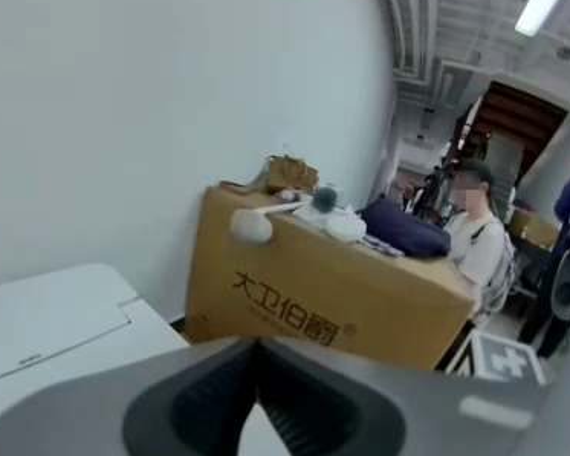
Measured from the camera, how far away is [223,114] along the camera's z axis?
0.703m

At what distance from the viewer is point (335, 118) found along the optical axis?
5.039ft

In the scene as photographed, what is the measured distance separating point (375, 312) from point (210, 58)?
2.715ft

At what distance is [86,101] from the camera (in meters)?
0.342

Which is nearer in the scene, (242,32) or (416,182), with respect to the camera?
(242,32)

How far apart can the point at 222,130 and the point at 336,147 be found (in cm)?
123.5

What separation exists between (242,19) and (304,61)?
1.548ft

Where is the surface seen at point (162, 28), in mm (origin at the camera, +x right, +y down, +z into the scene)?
(-289, -505, 407)

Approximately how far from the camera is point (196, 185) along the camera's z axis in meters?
0.719

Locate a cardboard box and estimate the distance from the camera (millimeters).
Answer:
(323, 291), 570 millimeters

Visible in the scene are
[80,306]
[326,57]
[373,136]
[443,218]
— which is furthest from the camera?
[443,218]

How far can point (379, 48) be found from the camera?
1970 millimetres

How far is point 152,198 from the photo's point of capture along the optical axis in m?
0.589

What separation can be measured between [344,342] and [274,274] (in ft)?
0.843

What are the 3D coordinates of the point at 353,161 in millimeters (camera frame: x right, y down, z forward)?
(720, -682, 2309)

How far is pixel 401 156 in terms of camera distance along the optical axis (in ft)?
15.128

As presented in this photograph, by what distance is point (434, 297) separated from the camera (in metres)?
0.455

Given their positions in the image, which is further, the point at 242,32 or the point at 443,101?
the point at 443,101
